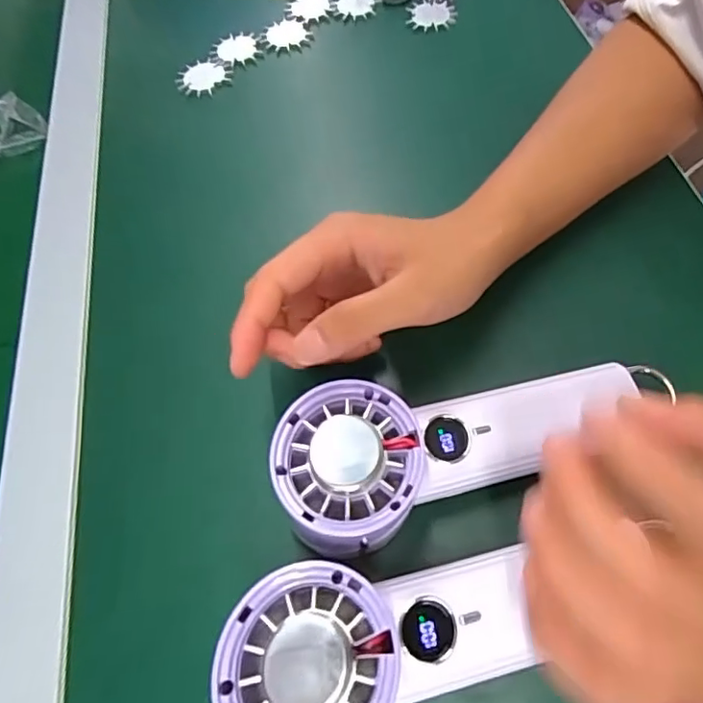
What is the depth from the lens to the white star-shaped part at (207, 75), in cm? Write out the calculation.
Edge pixels: (178, 80), (230, 79)
Actual span parallel to the image plane ≈ 4.3 cm
Span in the image = √((230 - 178)² + (80 - 79)²) = 52 px
Focal length ≈ 560 px
Depth = focal length · actual span / span in the image = 560 · 4.3 / 52 = 46.3 cm
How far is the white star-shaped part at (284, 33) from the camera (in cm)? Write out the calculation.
Edge pixels: (262, 35), (312, 35)
Actual span parallel to the image plane ≈ 4.3 cm
Span in the image = 312 - 262 = 50 px
Depth = focal length · actual span / span in the image = 560 · 4.3 / 50 = 48.2 cm
